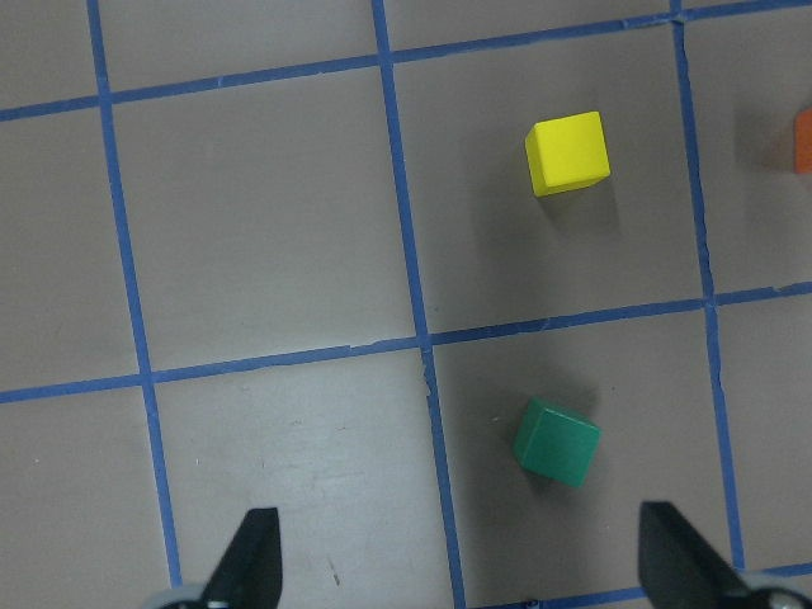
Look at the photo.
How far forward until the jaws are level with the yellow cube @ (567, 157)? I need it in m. 0.297m
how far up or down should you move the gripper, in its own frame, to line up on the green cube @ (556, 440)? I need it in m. down 0.076m
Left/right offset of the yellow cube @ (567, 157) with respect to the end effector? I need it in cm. right 10.3cm
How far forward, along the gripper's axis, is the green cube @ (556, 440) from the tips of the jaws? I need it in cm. 27.9cm
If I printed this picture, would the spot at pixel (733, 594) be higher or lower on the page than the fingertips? lower
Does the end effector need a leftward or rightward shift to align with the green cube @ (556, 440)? right
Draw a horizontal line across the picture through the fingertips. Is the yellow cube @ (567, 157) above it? yes
